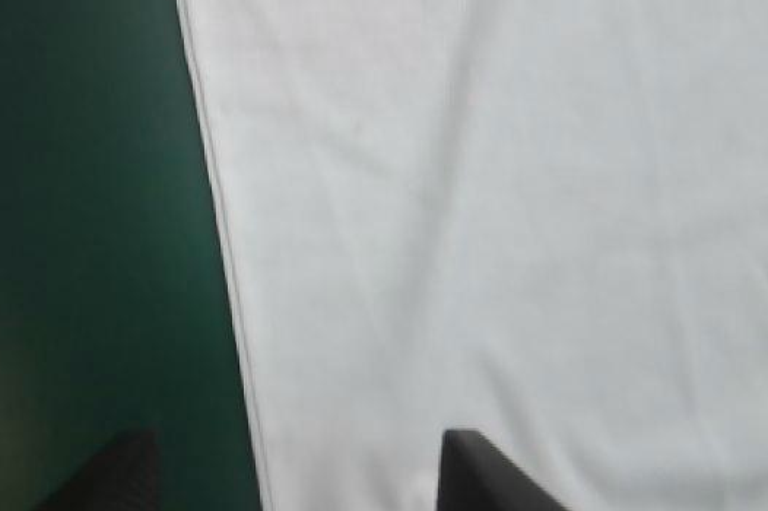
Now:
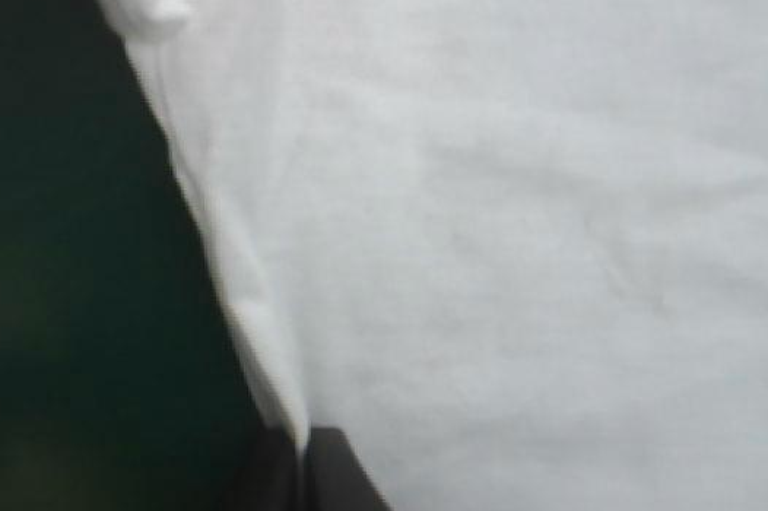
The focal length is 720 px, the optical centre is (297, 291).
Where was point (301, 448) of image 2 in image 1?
on the gripper
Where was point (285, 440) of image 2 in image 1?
on the gripper
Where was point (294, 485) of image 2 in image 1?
on the gripper
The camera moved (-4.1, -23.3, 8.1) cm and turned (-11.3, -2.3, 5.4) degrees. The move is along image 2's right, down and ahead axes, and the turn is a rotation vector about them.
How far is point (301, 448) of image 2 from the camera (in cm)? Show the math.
Match in image 1: it moves with the camera, so can't triangulate
Depth by eye ≈ 10.8 cm
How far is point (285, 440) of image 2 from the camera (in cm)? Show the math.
Match in image 1: it moves with the camera, so can't triangulate
Depth by eye ≈ 11.0 cm
